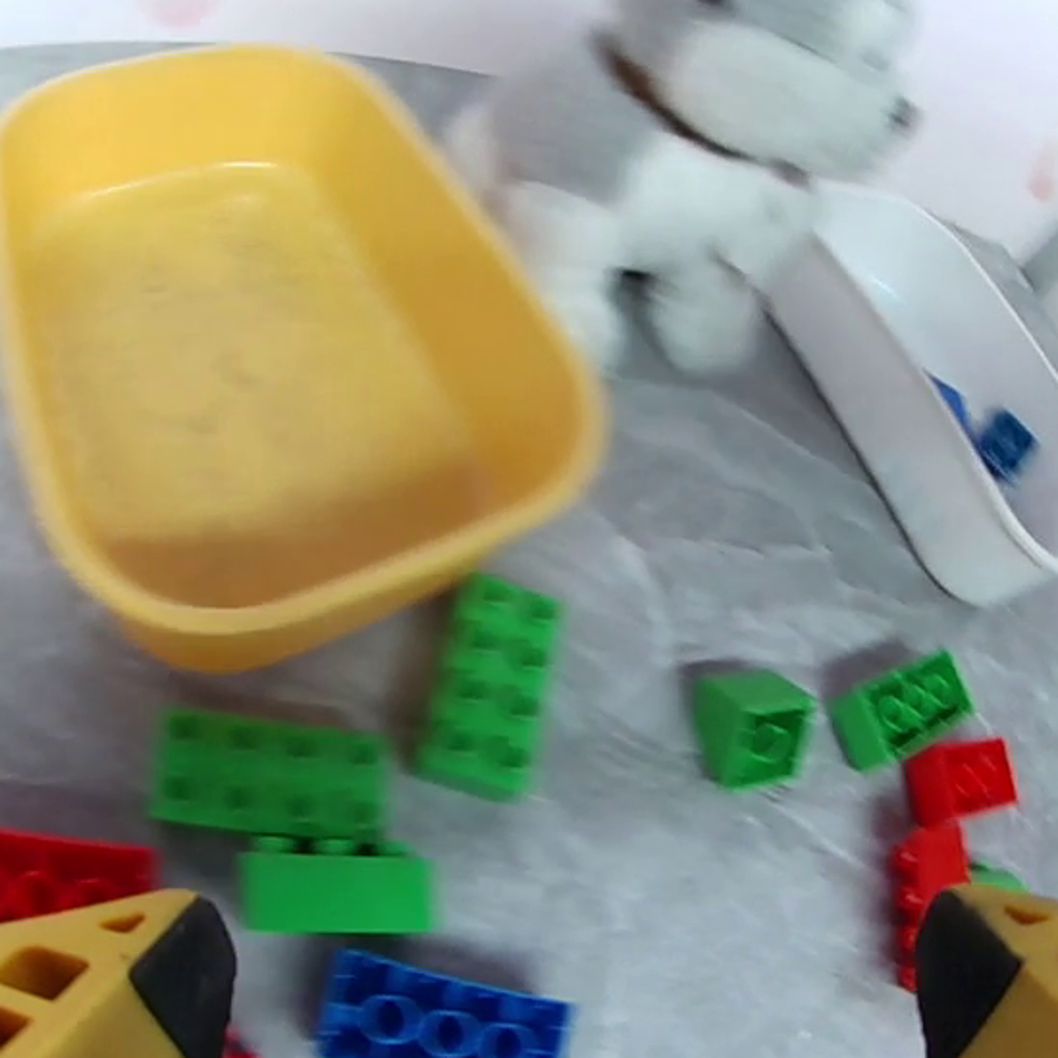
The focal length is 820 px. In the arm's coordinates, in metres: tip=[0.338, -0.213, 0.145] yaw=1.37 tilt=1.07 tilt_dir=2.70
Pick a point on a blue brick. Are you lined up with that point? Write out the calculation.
Blue brick: at (442, 1028)
Where the gripper would land, going straight down: (403, 958)
Offset right in the image ≈ 0.011 m
Offset up in the image ≈ -0.019 m
Image right, in the arm's axes = (cos(yaw), sin(yaw)) = (cos(1.37), sin(1.37)) = (0.199, 0.980)
Image up, in the arm's axes = (-sin(yaw), cos(yaw)) = (-0.980, 0.199)
Move = offset right × image right + offset up × image up = 0.011 × (0.199, 0.980) + (-0.019) × (-0.980, 0.199) = (0.021, 0.007) m
Goal = tip + move = (0.338, -0.213) + (0.021, 0.007) = (0.359, -0.206) m
Distance to move = √(0.021² + 0.007²) = 0.022 m
Lined up (within 0.02 m)? 0.022 ≥ 0.02, so no
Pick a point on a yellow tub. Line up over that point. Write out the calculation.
Yellow tub: at (276, 369)
Where the gripper would land, going straight down: (403, 958)
Offset right in the image ≈ -0.063 m
Offset up in the image ≈ 0.188 m
Image right, in the arm's axes = (cos(yaw), sin(yaw)) = (cos(1.37), sin(1.37)) = (0.199, 0.980)
Image up, in the arm's axes = (-sin(yaw), cos(yaw)) = (-0.980, 0.199)
Move = offset right × image right + offset up × image up = -0.063 × (0.199, 0.980) + 0.188 × (-0.980, 0.199) = (-0.197, -0.024) m
Goal = tip + move = (0.338, -0.213) + (-0.197, -0.024) = (0.141, -0.237) m
Distance to move = √((-0.197)² + (-0.024)²) = 0.198 m
Lined up before the move (within 0.02 m)? 0.198 ≥ 0.02, so no
